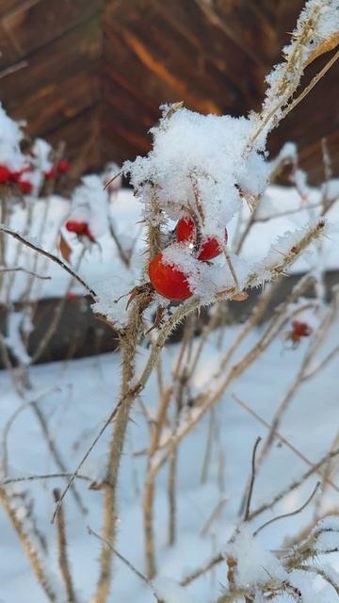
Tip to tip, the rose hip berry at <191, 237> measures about 2.2 centimeters.
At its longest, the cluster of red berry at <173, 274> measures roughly 3.8 centimeters.
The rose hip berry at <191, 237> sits 42.2 centimeters from the camera.
